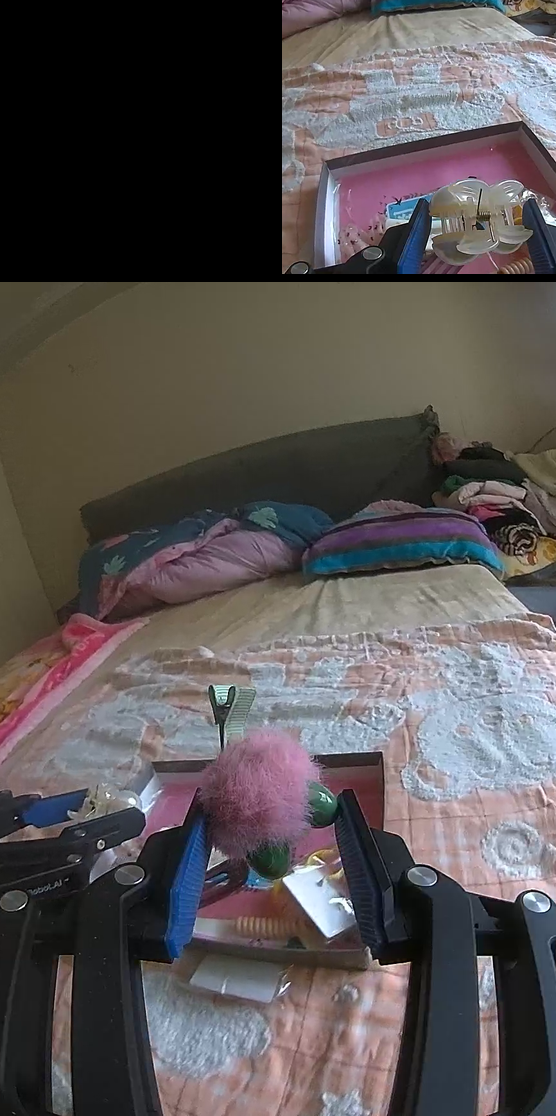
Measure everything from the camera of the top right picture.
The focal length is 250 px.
Question: Which one's further back, the folded duvet @ 304,3 or the pink-lined box @ 508,147?
Answer: the folded duvet

Question: what depth is the point at 416,61 at
(Unit: centimeters)
Answer: 62.7cm

Question: which one closer to camera, the point at 316,263 or the point at 552,15?
Answer: the point at 316,263

Question: Is the point at 364,125 nearer to the camera than the point at 338,25, or the other way round?
Answer: the point at 364,125

Question: Measure the straight-line distance from the folded duvet @ 304,3 to the pink-lined box @ 508,147. (Unit: centimeters)
Answer: 115.1cm

